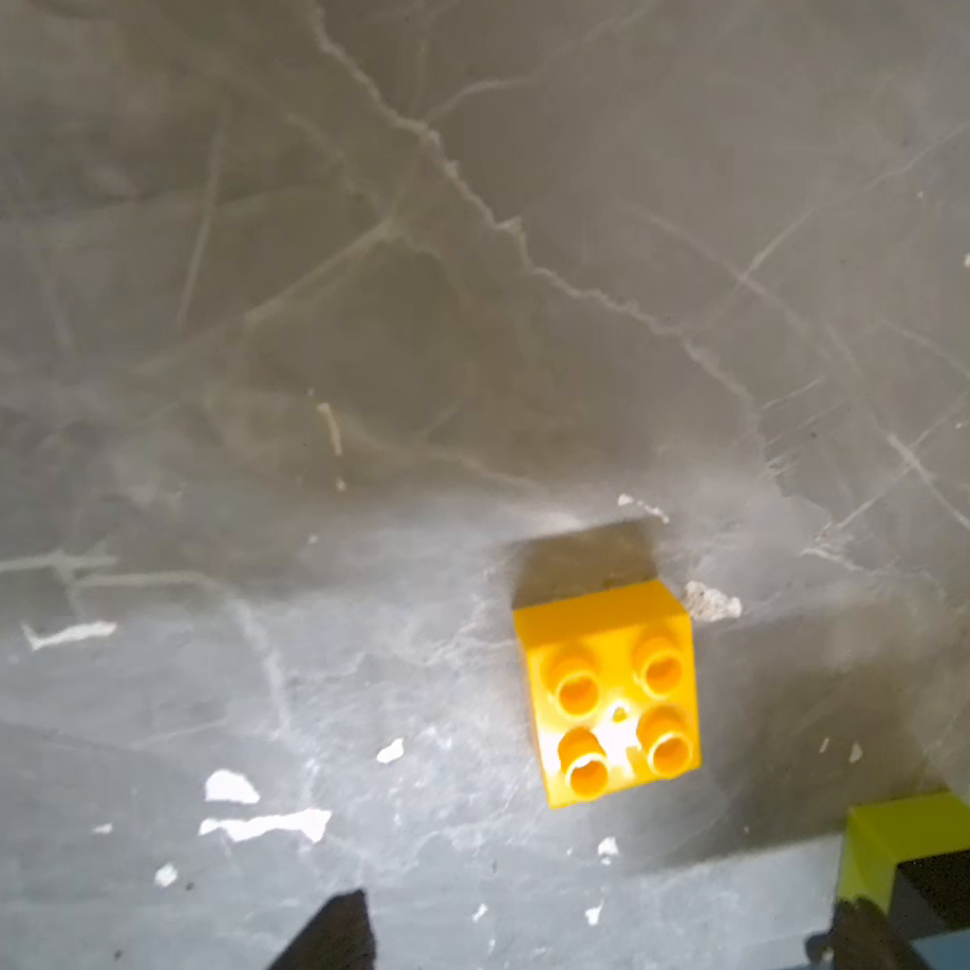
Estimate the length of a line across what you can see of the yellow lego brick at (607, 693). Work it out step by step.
Physical span ~ 3.0 cm
Edges: (532, 707), (695, 677)
Span in pixels = sqrt((695 - 532)**2 + (707 - 677)**2) = 166 px
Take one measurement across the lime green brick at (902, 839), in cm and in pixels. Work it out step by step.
Physical span ~ 3.6 cm
Edges: (839, 877), (964, 803)
Span in pixels = sqrt((964 - 839)**2 + (877 - 803)**2) = 145 px
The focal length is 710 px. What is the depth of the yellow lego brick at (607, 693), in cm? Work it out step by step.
Distance = focal length * physical span / span in pixels = 710 * 3.0 / 166 = 12.8 cm
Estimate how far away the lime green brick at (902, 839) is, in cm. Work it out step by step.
Distance = focal length * physical span / span in pixels = 710 * 3.6 / 145 = 17.6 cm
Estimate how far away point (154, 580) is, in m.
0.124
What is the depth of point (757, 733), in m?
0.165
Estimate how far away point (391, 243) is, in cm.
11.9
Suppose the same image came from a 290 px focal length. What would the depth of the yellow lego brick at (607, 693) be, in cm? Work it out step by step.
Distance = focal length * physical span / span in pixels = 290 * 3.0 / 166 = 5.2 cm
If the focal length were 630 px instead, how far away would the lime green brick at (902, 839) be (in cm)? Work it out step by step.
Distance = focal length * physical span / span in pixels = 630 * 3.6 / 145 = 15.6 cm
